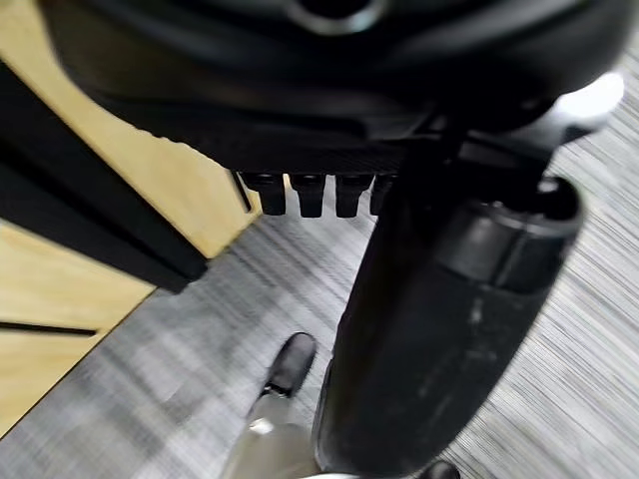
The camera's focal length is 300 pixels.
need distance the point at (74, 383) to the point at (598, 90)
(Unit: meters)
approximately 0.804 m
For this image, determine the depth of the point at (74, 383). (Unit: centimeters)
approximately 57.3 cm
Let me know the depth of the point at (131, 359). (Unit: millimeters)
approximately 591 mm
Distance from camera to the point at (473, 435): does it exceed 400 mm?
yes
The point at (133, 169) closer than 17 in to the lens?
yes
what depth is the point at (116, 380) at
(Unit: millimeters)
approximately 581 mm
